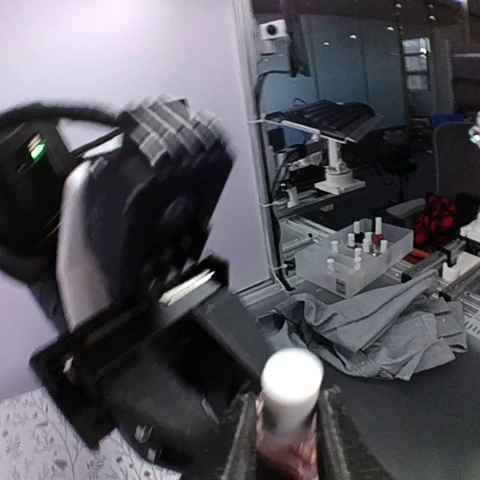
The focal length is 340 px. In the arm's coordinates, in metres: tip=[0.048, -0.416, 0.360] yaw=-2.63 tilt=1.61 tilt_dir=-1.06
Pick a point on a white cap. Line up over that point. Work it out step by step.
White cap: at (293, 372)
Going straight down, the gripper lands at: (286, 407)
Offset right in the image ≈ 0.004 m
Offset up in the image ≈ -0.002 m
Image right, in the arm's axes = (cos(yaw), sin(yaw)) = (cos(-2.63), sin(-2.63)) = (-0.872, -0.490)
Image up, in the arm's axes = (-sin(yaw), cos(yaw)) = (0.490, -0.872)
Move = offset right × image right + offset up × image up = 0.004 × (-0.872, -0.490) + (-0.002) × (0.490, -0.872) = (-0.004, 0.000) m
New position = tip + move = (0.048, -0.416) + (-0.004, 0.000) = (0.044, -0.416) m
Distance to move = √((-0.004)² + 0.000²) = 0.004 m
Lined up to begin with (within 0.02 m)? 0.004 < 0.02, so yes
